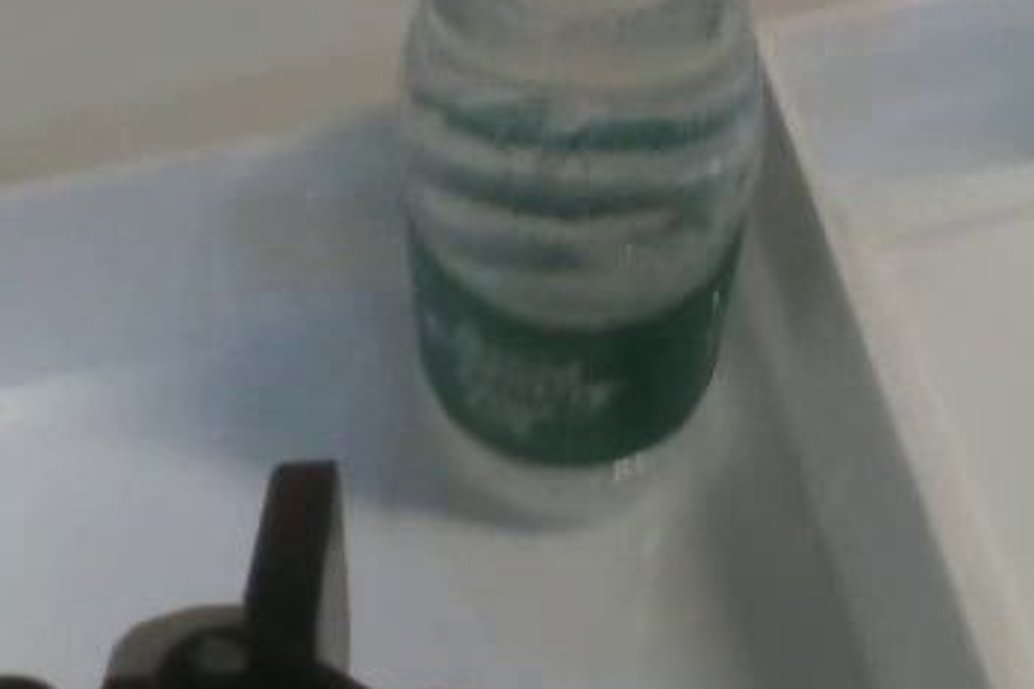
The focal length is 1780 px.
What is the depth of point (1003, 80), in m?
0.378
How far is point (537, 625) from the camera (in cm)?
37.9
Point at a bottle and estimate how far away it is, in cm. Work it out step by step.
Location: (581, 131)
Edges: (405, 125), (761, 125)
Apparent size = 761 − 405 = 356 px
Physical size ≈ 5.6 cm
Distance = focal length × physical size / apparent size = 1780 × 5.6 / 356 = 28.0 cm
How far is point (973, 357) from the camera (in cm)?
31.7
